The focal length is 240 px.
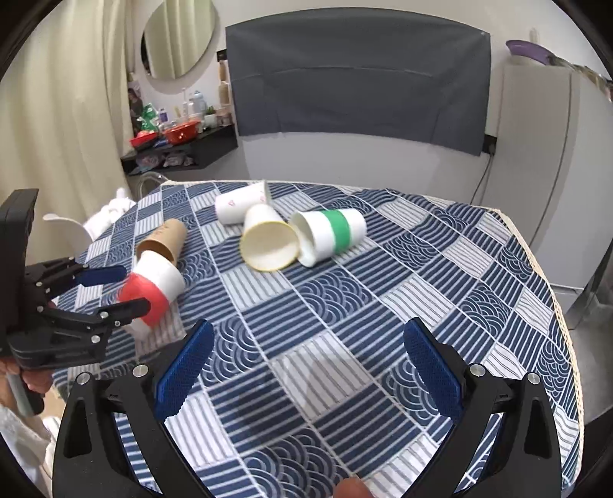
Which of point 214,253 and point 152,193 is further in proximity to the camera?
point 152,193

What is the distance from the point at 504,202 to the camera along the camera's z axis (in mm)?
672

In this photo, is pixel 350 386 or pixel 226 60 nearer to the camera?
pixel 350 386

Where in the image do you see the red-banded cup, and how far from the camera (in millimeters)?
[153,291], 215 millimeters

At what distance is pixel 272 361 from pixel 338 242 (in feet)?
0.537

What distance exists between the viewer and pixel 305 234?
0.325 metres

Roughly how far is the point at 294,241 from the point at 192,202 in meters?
0.331

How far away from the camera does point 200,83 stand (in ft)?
2.905

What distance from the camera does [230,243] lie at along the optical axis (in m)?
0.367

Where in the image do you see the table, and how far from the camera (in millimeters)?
(498, 268), 287 millimeters

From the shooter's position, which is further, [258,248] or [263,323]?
[258,248]

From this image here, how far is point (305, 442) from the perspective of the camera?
15.6 cm

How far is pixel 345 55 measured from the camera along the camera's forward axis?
2.234 feet

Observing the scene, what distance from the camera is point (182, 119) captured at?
0.994m

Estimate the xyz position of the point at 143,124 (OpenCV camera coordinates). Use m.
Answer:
(-0.942, -0.766, 0.984)

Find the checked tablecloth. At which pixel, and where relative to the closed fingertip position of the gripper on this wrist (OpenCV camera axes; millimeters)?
(383, 307), offset (92, 25, 133)

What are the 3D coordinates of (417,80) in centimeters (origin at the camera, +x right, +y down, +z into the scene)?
(44.6, -69.1, 66.2)

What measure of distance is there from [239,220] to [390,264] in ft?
0.823

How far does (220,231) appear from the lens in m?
0.396

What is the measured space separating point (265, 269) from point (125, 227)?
0.416m
